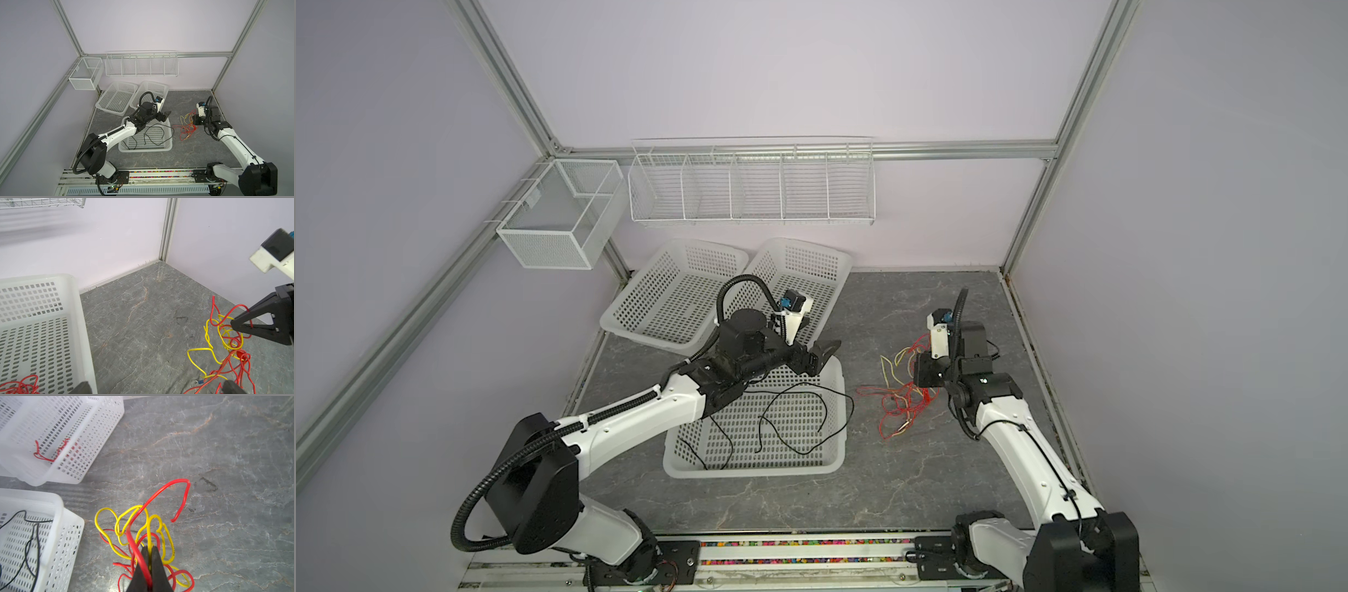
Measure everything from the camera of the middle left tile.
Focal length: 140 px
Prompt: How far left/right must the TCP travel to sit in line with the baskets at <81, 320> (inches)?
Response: Left by 5.5 inches.

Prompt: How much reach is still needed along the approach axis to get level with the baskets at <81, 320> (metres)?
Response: Approx. 0.176 metres.

